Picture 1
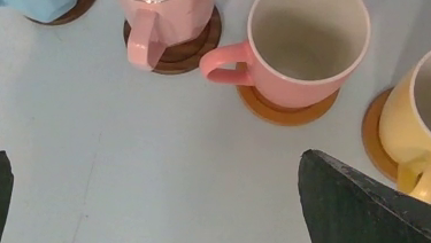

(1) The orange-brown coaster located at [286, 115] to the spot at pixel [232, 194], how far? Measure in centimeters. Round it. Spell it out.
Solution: Eight centimetres.
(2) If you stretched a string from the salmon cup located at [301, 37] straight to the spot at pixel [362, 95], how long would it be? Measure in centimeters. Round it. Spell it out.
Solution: Eight centimetres.
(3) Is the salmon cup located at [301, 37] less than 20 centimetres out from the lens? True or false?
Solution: False.
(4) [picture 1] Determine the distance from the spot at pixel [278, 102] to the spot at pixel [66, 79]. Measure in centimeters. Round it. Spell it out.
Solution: Nineteen centimetres.
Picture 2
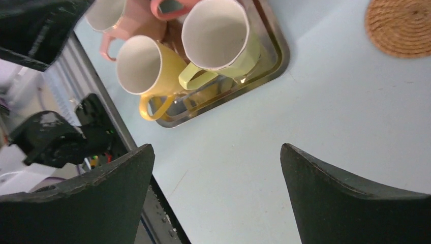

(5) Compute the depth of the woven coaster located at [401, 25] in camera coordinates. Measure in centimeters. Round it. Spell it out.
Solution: Twenty-seven centimetres.
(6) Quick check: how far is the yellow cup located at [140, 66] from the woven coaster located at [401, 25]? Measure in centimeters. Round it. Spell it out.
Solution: Thirty-six centimetres.
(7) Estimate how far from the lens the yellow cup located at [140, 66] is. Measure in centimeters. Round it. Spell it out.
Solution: Thirty-four centimetres.
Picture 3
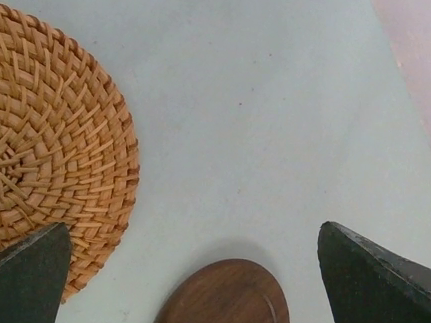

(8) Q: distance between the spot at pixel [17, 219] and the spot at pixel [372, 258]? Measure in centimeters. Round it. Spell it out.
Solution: Eleven centimetres.
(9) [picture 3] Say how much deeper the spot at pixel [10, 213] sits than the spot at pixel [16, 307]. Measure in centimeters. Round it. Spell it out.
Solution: Four centimetres.
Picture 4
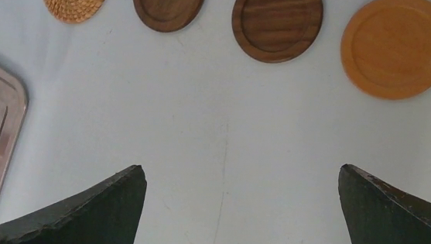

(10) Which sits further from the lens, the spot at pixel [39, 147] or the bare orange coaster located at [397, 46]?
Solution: The spot at pixel [39, 147].
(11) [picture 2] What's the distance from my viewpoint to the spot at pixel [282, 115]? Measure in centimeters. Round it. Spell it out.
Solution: Thirty-three centimetres.
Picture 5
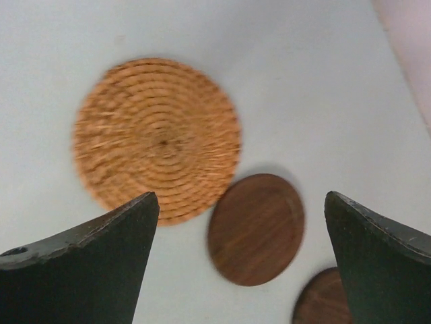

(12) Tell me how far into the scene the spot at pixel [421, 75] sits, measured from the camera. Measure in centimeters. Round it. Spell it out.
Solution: Twenty-eight centimetres.
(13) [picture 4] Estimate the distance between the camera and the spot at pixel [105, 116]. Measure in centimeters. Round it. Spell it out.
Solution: Forty-one centimetres.
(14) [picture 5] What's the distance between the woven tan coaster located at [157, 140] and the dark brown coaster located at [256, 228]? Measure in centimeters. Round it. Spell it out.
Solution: Ten centimetres.
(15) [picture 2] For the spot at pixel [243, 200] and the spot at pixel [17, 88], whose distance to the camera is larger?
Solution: The spot at pixel [17, 88].
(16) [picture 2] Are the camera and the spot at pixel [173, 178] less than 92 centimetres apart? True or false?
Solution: True.
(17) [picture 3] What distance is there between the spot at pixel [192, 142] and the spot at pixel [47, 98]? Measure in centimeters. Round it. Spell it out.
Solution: Seven centimetres.
